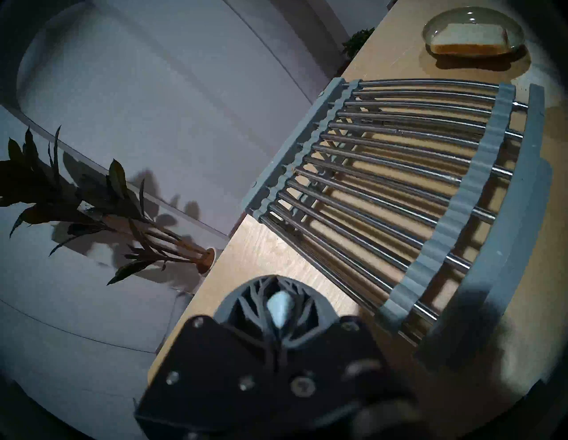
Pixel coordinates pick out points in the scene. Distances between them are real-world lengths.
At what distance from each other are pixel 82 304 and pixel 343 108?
2036mm

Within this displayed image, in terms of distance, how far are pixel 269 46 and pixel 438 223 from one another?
6.496 feet

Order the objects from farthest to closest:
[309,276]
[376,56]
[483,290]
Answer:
1. [376,56]
2. [309,276]
3. [483,290]

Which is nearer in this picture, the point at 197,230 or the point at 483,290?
the point at 483,290

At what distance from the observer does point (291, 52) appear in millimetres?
1667

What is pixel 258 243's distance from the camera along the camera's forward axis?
1.161ft

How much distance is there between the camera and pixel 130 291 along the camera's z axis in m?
1.515

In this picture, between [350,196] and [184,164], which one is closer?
[350,196]

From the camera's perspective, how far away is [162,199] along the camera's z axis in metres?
1.497

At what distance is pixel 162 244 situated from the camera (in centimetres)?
133.3

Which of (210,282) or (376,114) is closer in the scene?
(376,114)

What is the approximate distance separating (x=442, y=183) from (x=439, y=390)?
19.2 centimetres

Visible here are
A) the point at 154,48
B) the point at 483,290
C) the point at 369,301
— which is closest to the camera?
the point at 483,290

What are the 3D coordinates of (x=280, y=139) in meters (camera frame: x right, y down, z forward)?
(0.008, -0.621, 1.674)

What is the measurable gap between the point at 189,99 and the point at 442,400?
1.737m

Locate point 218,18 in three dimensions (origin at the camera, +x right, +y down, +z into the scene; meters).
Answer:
(-0.378, -1.246, 1.139)

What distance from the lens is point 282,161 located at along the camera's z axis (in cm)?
25.8

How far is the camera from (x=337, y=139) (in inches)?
8.96

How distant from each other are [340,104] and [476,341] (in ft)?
0.872

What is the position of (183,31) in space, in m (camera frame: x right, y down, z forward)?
(-0.561, -1.101, 1.069)

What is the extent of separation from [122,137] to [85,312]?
1325 mm

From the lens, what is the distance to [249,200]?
26.0 cm

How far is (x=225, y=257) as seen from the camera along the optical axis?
0.395 metres
